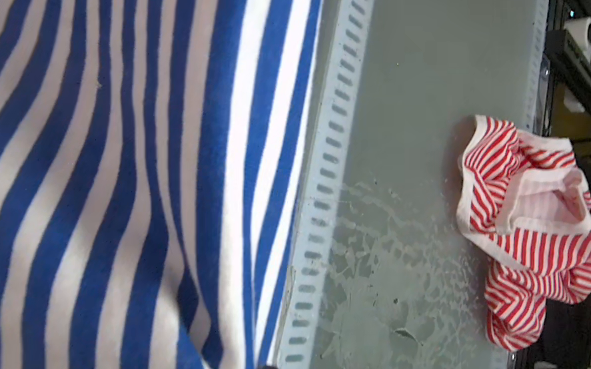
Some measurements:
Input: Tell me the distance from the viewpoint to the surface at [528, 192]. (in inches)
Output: 20.1in
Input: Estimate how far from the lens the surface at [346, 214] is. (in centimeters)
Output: 34.7cm
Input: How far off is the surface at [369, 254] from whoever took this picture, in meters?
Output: 0.372m
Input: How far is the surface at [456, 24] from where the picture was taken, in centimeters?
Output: 45.5cm
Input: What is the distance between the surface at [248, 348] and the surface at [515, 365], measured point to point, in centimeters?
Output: 65.4cm
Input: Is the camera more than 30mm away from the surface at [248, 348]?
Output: Yes
